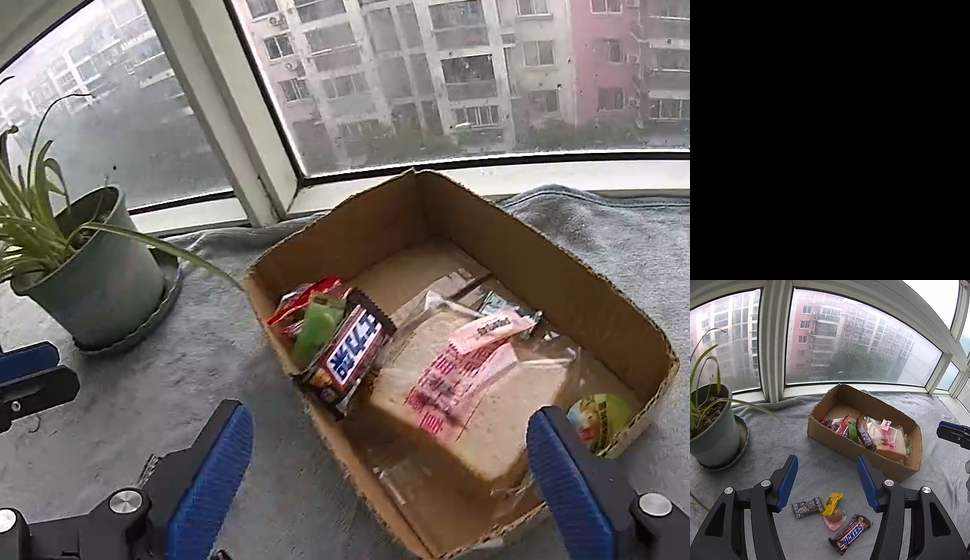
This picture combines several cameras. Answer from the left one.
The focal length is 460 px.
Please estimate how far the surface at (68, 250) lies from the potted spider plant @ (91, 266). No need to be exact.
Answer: 5 cm
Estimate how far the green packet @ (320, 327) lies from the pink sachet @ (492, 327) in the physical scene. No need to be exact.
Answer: 10 cm
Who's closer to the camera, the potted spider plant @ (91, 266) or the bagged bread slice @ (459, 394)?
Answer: the bagged bread slice
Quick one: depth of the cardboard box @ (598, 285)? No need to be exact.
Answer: 24 cm
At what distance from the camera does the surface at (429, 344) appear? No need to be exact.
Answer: 26 cm
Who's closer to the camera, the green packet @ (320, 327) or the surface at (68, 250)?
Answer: the green packet @ (320, 327)
